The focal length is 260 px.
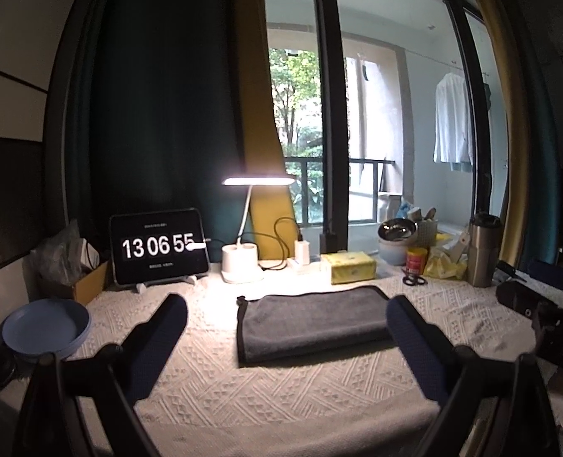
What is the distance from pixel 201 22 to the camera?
0.508 metres

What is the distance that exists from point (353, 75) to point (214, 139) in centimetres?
256.8

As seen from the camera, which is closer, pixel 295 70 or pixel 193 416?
pixel 193 416

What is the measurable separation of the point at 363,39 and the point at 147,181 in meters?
2.502

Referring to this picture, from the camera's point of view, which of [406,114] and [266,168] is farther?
[406,114]

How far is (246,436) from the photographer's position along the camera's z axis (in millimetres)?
204

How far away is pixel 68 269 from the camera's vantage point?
0.390m

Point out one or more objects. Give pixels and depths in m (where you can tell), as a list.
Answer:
- grey towel (315, 323): 0.416 m
- blue plate (47, 329)

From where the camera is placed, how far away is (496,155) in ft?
5.271

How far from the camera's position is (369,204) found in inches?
102.49

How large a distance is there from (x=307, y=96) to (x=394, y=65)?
102.6cm

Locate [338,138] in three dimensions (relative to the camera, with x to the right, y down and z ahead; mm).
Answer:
(190, -298, 803)

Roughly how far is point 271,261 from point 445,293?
479 mm

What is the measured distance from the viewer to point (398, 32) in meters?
1.968

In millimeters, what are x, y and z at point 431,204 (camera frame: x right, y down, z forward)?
(1599, -256, 2406)

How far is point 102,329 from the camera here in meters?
0.358

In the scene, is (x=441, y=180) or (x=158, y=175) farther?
(x=441, y=180)

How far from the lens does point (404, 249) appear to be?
641 millimetres
